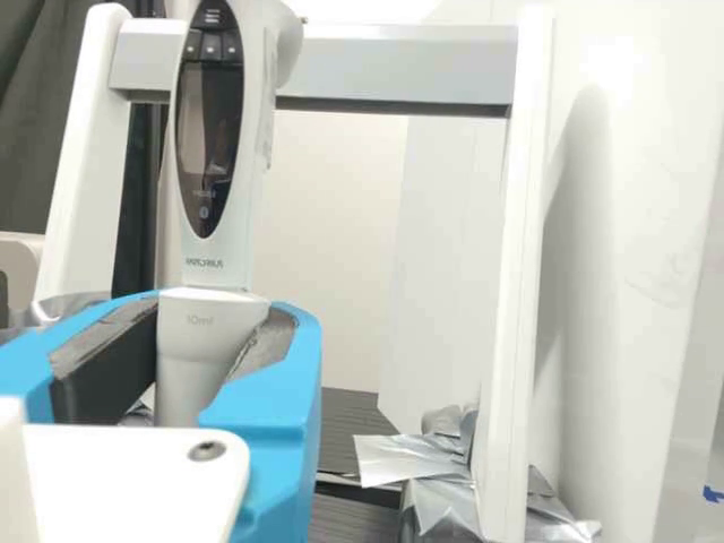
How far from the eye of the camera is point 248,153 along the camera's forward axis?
0.114 m

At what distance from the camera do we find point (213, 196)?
115 mm

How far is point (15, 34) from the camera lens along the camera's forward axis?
2.844 feet

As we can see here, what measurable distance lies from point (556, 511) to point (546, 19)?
27.1cm

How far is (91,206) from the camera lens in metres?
0.312

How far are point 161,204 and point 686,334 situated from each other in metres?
1.115

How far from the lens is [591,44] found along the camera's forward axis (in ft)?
0.991

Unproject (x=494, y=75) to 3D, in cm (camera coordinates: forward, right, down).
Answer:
(28.1, 7.3, -11.1)

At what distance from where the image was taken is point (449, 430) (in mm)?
361

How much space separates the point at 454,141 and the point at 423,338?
0.610 ft

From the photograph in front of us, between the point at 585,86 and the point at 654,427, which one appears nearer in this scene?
the point at 654,427

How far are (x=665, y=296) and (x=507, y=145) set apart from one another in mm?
115

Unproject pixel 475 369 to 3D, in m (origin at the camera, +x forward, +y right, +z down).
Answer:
(0.379, 0.084, 0.076)

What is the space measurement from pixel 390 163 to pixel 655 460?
921 mm

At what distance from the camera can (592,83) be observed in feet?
0.985

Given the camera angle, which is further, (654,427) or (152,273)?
(152,273)

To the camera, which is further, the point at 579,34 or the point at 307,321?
the point at 579,34

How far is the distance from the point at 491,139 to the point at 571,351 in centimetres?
17.4

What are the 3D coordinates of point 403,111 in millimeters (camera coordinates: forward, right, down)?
(299, 22, -97)

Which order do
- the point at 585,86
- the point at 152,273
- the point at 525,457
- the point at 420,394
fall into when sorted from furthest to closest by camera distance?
the point at 152,273 > the point at 420,394 > the point at 585,86 > the point at 525,457

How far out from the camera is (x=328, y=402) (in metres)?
0.707

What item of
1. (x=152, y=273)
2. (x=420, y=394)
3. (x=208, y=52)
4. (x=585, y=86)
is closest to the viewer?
(x=208, y=52)

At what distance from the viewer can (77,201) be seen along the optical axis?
0.303m
